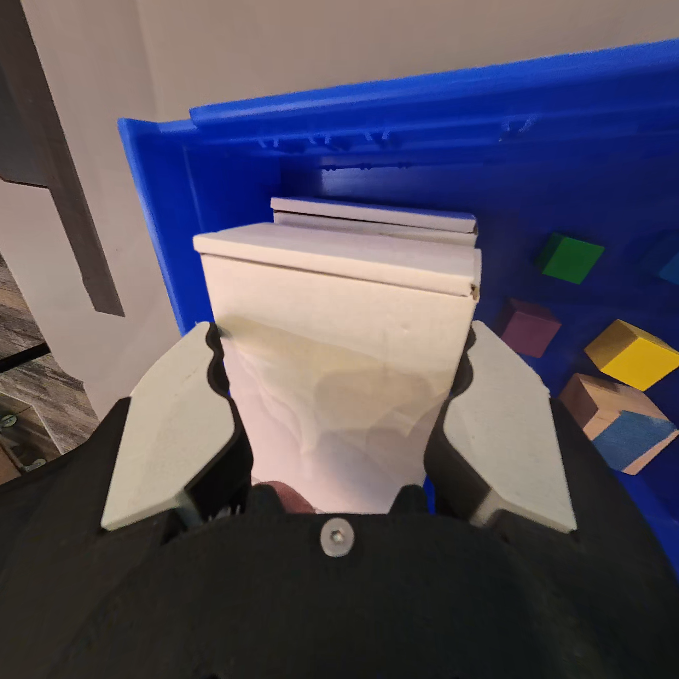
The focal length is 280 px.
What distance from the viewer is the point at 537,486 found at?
60 millimetres

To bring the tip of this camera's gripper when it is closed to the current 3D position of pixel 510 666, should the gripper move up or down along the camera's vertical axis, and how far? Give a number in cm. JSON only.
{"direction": "down", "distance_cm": 5.3}

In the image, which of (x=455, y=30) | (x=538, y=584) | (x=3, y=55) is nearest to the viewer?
(x=538, y=584)

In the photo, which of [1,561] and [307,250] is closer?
[307,250]

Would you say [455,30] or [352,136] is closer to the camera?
[352,136]

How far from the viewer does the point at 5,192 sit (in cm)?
29.8

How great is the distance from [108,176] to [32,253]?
182mm

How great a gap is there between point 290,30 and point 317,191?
82mm

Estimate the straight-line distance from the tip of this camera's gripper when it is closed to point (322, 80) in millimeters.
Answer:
144

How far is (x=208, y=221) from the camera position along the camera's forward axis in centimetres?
15.2

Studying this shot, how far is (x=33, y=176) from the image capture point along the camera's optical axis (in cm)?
27.5

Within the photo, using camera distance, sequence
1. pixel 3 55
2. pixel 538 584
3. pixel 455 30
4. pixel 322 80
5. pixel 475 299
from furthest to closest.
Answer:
pixel 3 55 → pixel 322 80 → pixel 455 30 → pixel 475 299 → pixel 538 584

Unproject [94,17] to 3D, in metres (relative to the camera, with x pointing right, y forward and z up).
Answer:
(-0.164, 0.191, 0.216)

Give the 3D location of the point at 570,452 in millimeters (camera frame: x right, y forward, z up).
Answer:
(54, 67, -27)

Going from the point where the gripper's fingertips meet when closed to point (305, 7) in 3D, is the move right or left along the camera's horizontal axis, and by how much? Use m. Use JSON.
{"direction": "left", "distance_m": 0.019}

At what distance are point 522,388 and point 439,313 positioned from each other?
1.30 inches

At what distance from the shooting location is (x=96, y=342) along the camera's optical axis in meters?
0.373

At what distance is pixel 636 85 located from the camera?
72 millimetres

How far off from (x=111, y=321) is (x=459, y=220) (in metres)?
0.390

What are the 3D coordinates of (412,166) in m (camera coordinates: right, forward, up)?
(0.043, 0.168, 0.102)

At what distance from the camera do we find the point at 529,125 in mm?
101

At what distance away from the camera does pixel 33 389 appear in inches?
86.47

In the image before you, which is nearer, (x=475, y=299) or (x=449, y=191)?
(x=475, y=299)

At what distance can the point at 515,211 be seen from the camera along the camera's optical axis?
0.164 m

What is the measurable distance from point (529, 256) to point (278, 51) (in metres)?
0.192

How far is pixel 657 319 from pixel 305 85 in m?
0.249

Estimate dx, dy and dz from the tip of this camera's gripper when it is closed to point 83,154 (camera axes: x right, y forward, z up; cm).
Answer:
(-22.0, 10.2, 14.9)
